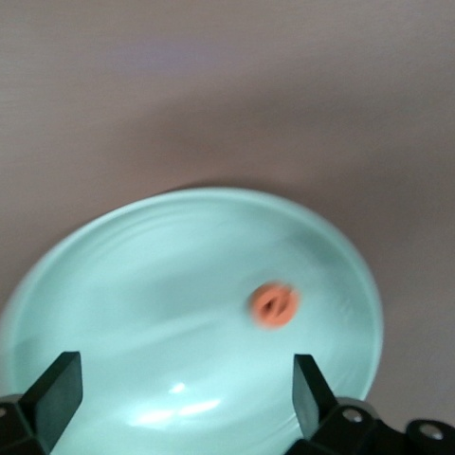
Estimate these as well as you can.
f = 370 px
For the fingertips to be even with the green plate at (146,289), the arm must advance 4cm.
In end-effector coordinates, the vertical delta from the gripper's pointing axis to the green plate is 2cm up.
